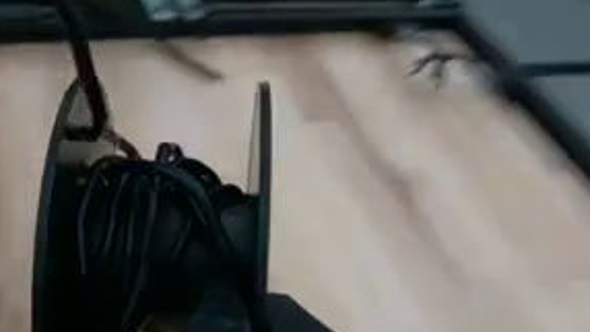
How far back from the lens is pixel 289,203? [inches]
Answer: Approximately 19.4 inches.
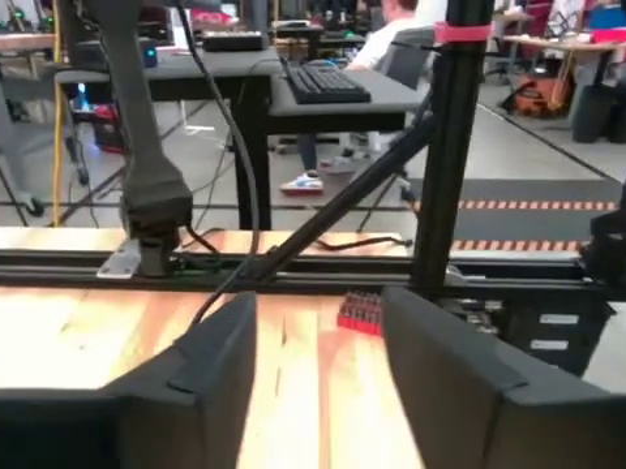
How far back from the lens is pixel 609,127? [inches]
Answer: Approximately 151.0 inches.
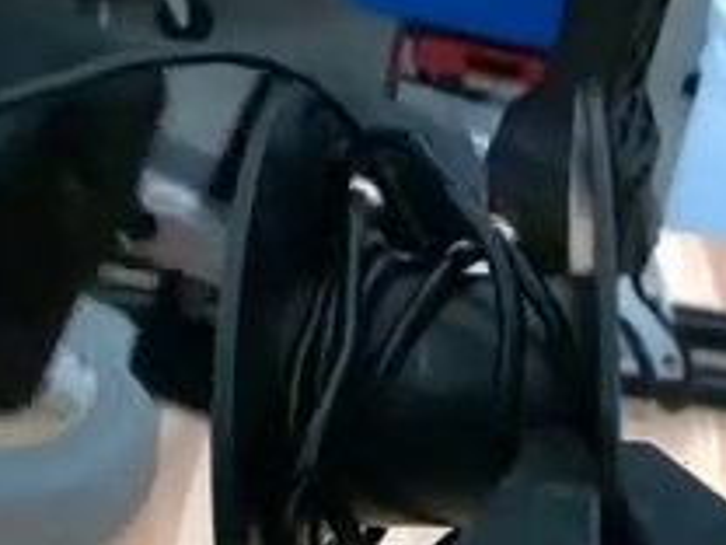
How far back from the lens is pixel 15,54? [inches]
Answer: Approximately 5.1 inches.
